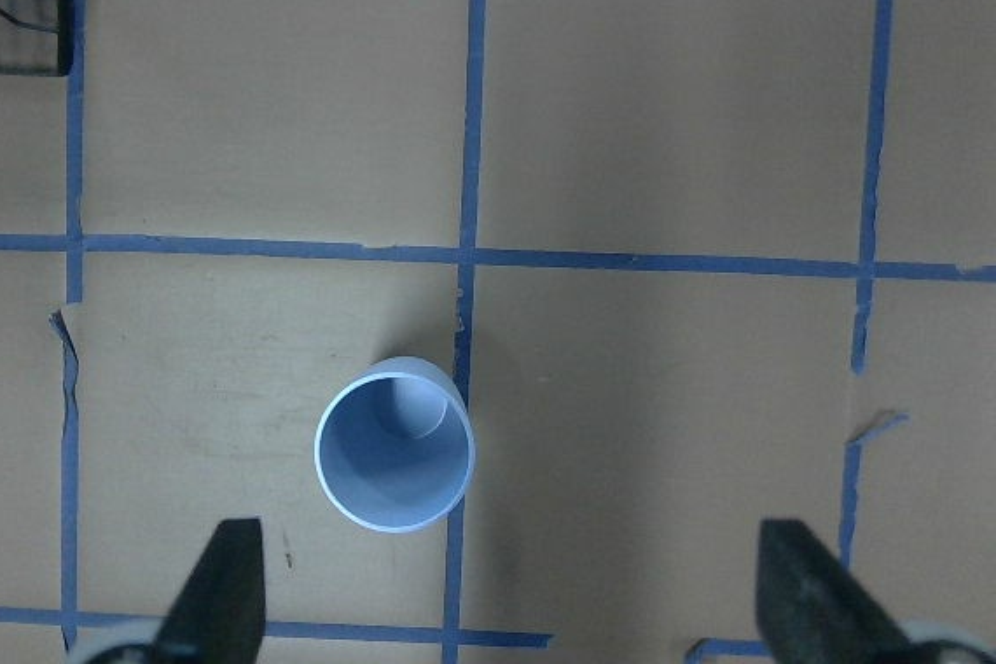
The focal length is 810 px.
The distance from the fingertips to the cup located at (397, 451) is 33.2 cm.
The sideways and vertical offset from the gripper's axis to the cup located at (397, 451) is 4.1 cm to the left and 10.0 cm down.
